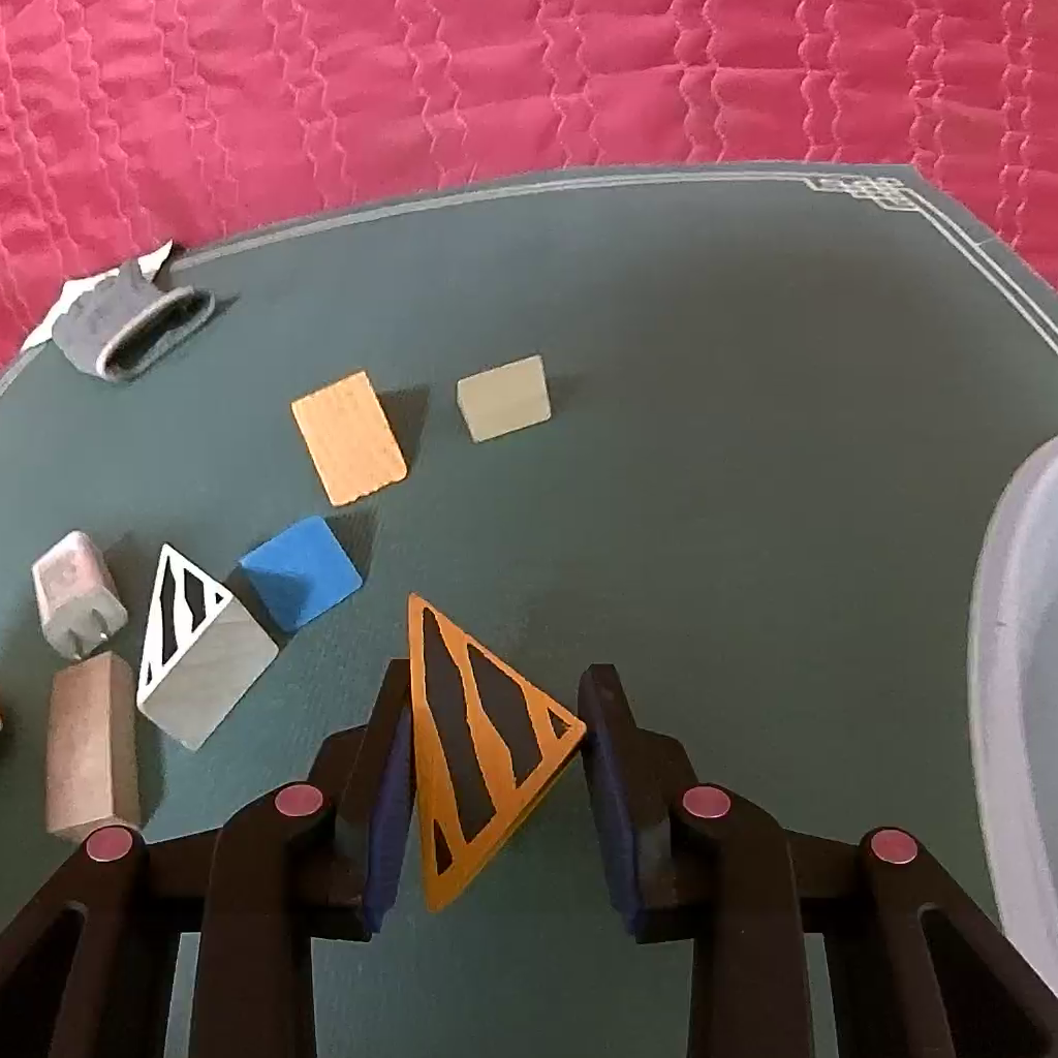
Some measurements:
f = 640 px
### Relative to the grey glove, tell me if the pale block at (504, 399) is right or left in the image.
Right.

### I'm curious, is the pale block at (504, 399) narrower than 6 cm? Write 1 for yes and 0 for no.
1

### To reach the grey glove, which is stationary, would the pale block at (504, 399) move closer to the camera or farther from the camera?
Farther.

